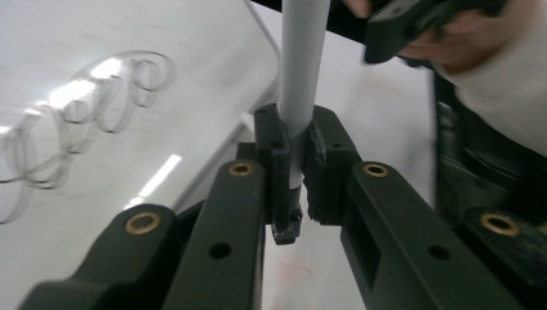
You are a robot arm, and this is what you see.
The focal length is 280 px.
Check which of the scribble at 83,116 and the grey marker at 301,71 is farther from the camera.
The scribble.
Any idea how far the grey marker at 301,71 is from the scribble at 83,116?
14.0 cm.
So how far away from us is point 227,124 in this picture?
24.2 cm.
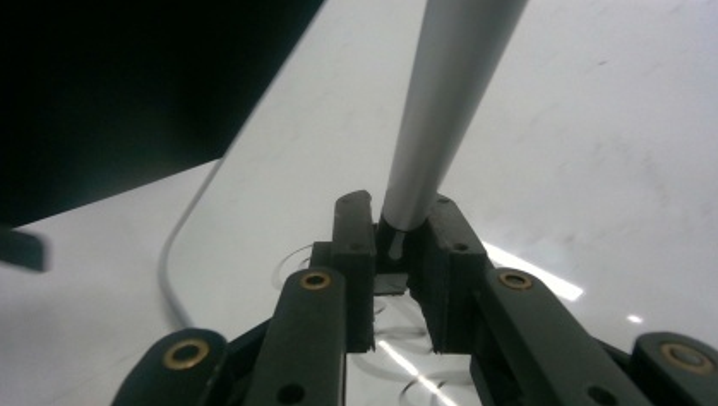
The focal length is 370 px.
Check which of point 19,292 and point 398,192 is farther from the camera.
Point 19,292.
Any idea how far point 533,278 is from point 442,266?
1.8 cm.
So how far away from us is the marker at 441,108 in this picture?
6.0 cm.
